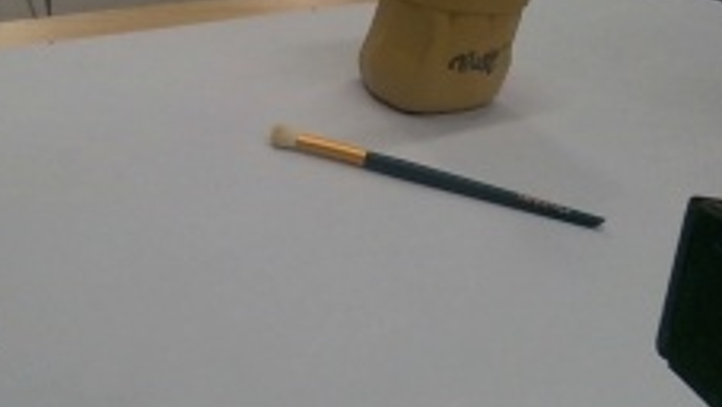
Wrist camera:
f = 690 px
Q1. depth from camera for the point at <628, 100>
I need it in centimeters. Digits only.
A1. 46.3

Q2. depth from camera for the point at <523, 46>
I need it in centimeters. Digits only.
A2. 52.1

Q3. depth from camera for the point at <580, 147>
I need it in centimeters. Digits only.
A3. 39.5

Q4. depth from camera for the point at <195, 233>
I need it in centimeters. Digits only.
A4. 27.3

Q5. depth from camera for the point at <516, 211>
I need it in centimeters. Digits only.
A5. 32.9

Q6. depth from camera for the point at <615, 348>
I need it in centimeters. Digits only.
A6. 26.3

